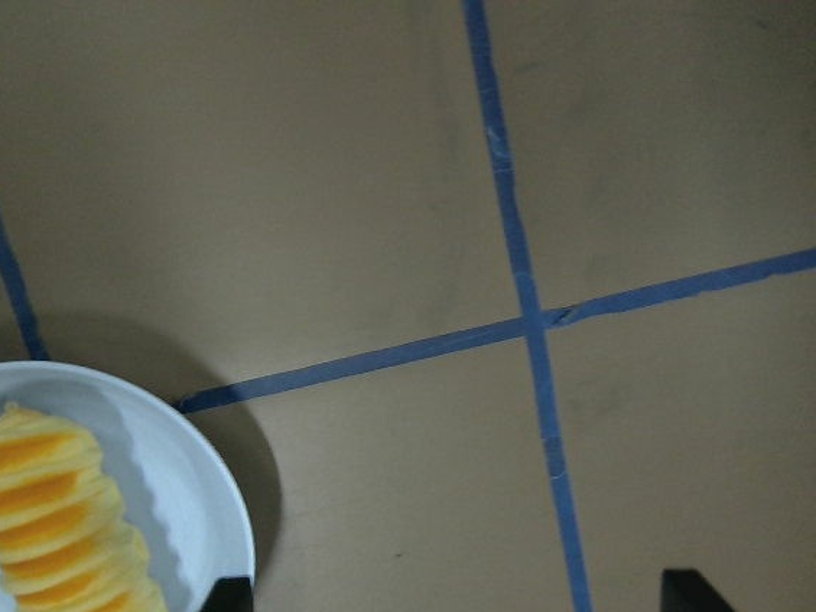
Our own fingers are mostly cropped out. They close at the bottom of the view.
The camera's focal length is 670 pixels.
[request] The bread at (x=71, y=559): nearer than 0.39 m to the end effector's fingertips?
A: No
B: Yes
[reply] B
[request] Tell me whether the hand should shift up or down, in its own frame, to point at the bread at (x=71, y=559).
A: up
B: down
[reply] B
